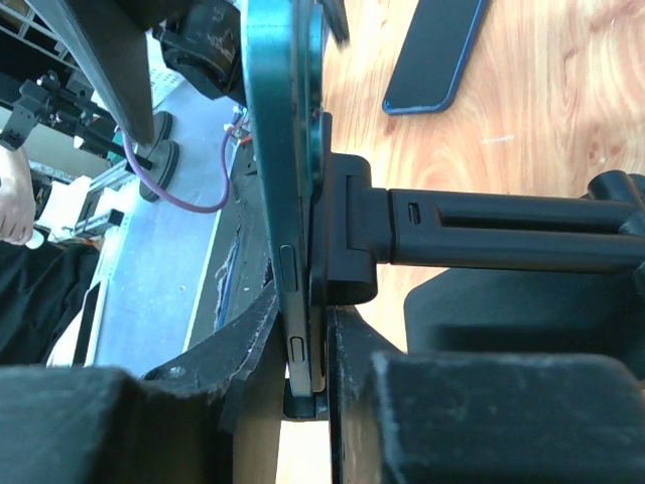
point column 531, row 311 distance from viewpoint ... 16.4 cm.
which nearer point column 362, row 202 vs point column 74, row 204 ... Point column 362, row 202.
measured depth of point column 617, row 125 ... 23.7 cm.
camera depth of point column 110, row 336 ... 68.9 cm.
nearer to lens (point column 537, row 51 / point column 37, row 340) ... Point column 537, row 51.
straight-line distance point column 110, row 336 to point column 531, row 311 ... 68.3 cm.
